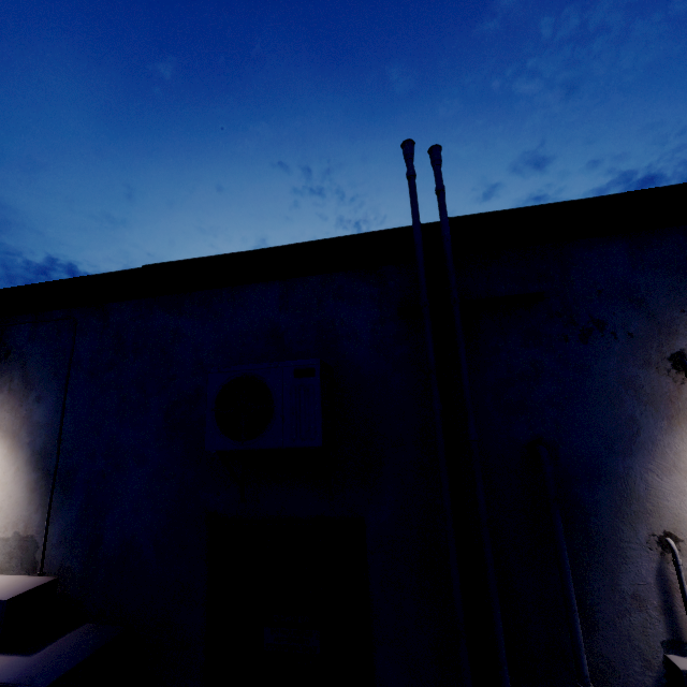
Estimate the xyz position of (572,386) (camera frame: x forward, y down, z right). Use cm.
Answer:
(222, 28, 148)

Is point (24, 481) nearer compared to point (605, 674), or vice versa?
point (605, 674)

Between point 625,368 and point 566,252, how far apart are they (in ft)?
2.82

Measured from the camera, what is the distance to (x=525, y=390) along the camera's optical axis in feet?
7.45

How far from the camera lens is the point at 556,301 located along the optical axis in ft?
7.72

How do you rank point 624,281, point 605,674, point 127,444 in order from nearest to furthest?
point 605,674
point 624,281
point 127,444

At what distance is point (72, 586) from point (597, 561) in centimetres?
364

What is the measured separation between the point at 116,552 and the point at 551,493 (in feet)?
10.1

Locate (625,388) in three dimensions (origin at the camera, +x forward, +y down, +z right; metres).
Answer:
(2.16, 0.28, 1.77)

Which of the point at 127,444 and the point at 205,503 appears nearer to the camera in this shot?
the point at 205,503

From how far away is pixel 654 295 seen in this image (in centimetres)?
224

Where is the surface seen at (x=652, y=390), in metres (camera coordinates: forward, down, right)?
(2.12, 0.29, 1.91)

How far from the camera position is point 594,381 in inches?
86.6

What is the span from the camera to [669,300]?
221 cm

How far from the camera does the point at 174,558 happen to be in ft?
8.20

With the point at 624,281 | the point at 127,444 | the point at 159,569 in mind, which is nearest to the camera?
the point at 624,281

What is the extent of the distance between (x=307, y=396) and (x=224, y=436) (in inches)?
23.3

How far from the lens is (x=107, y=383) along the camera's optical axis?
2945 millimetres

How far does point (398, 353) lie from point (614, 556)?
1.72 m

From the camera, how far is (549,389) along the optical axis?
2.24 meters

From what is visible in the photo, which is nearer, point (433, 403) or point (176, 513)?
point (433, 403)

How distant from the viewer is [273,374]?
2205 millimetres

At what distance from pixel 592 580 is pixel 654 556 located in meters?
0.37
